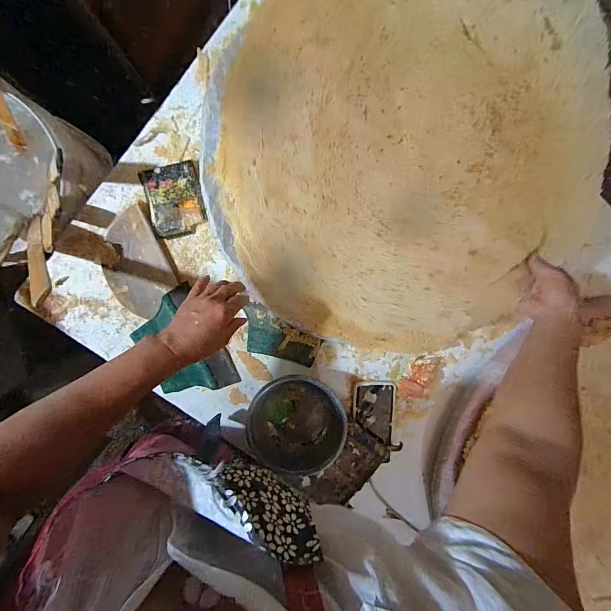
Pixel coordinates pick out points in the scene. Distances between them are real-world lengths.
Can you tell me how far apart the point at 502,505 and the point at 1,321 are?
0.953 m

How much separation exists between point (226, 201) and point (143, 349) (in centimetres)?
28.6

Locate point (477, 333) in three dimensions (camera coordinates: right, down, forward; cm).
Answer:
(33.3, 5.4, 64.4)

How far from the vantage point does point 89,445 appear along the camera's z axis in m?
0.331

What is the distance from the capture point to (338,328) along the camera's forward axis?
0.587 m

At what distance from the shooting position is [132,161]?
54.6 centimetres

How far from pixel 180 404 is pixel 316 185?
1.476 ft

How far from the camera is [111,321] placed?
0.573m

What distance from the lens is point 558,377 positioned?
1.415 ft

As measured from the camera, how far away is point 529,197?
0.519 m

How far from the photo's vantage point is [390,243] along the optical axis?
1.810 ft

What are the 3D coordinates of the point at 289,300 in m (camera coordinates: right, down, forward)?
(-0.027, -0.009, 0.576)

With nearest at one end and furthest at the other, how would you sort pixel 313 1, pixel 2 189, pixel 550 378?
pixel 550 378 < pixel 313 1 < pixel 2 189

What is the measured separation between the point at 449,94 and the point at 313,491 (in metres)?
0.730

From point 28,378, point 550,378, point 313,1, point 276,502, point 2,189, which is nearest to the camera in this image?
point 276,502

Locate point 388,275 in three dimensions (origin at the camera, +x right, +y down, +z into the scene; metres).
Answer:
(0.139, -0.049, 0.555)

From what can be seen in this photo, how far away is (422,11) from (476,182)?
0.937 feet

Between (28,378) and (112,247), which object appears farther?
(28,378)

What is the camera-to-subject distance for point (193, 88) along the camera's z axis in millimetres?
543

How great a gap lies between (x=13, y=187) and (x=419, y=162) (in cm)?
72.0

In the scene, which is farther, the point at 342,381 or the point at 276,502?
the point at 342,381

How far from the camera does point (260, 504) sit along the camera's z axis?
278 millimetres

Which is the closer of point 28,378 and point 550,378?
point 550,378
